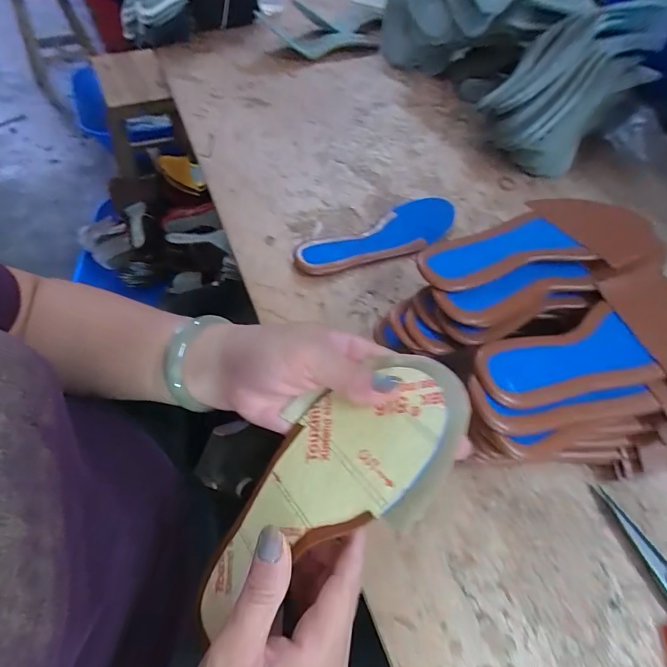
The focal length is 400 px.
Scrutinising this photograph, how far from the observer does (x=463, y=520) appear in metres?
0.316

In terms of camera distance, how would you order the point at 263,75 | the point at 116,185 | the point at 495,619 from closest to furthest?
the point at 495,619
the point at 263,75
the point at 116,185

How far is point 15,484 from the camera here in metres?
0.182

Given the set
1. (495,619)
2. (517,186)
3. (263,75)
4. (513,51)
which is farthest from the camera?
(263,75)

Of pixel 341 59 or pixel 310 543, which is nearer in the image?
pixel 310 543

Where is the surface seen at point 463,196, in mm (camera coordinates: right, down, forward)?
(177, -187, 549)

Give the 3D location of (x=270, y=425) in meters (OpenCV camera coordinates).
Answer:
(-0.041, 0.060, 0.263)

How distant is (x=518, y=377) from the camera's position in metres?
0.284

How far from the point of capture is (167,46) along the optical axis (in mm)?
758

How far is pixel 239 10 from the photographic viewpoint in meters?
0.881

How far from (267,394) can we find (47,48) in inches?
108.44

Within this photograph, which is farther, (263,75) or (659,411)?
(263,75)

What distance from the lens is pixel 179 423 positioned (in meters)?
0.521

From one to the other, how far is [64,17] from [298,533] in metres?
2.765

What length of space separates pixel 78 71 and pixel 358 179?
86.88 inches

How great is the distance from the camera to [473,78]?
2.300 ft

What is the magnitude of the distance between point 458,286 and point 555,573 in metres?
0.227

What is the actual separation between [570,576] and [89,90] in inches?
101.11

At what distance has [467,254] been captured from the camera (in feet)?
1.113

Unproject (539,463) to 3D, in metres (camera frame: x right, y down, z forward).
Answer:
(0.175, 0.110, 0.341)

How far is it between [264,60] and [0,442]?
0.818 meters

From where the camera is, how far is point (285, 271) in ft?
1.476

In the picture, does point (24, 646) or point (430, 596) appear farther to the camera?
point (430, 596)
